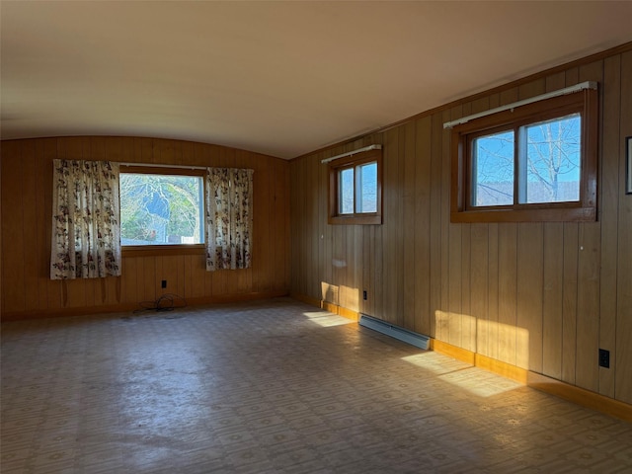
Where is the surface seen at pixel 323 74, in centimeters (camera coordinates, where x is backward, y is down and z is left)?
(-346, -130, -6)

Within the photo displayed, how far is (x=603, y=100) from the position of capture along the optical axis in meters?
2.76

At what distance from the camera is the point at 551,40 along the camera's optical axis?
2627 millimetres

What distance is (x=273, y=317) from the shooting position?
5.72m

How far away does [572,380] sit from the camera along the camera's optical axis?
2959mm

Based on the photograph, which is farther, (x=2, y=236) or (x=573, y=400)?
(x=2, y=236)

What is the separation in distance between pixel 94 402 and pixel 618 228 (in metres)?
3.61

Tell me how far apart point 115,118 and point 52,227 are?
73.3 inches

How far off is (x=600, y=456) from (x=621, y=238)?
1279mm

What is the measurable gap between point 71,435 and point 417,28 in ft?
10.3

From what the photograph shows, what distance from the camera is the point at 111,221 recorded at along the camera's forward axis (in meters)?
6.04

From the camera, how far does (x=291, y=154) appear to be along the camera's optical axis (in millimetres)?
6914

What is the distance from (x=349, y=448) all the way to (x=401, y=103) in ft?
9.86

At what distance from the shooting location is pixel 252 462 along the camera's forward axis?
7.22 ft

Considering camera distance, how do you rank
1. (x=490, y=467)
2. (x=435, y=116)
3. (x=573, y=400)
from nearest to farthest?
(x=490, y=467), (x=573, y=400), (x=435, y=116)

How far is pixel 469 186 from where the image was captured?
388 cm

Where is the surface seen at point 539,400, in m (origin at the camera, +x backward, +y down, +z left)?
(-2.97, 1.12, -1.54)

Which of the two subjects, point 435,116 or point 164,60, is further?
point 435,116

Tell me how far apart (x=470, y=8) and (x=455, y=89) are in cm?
129

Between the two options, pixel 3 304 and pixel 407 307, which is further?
pixel 3 304

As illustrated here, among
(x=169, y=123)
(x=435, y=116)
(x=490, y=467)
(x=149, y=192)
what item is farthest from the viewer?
(x=149, y=192)

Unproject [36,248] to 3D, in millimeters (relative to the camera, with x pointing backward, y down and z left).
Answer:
(-5773, 151, 3733)

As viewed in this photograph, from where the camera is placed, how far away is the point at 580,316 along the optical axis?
2906 mm
